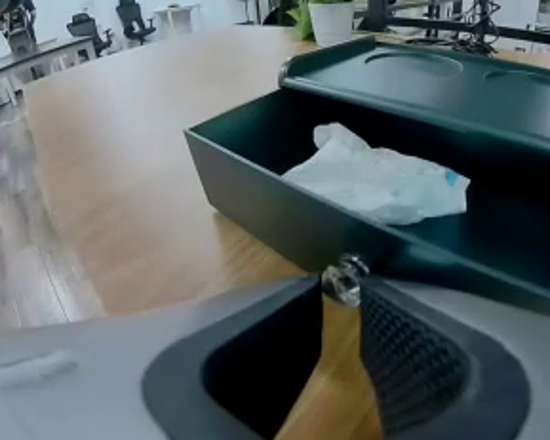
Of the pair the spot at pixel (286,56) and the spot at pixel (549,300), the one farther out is the spot at pixel (286,56).
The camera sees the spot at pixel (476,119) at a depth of 4.7 in.
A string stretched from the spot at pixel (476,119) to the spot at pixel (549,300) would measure 3.8 in.
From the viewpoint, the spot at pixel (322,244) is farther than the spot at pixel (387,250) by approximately 0.9 in.
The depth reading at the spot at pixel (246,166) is 5.3 in.
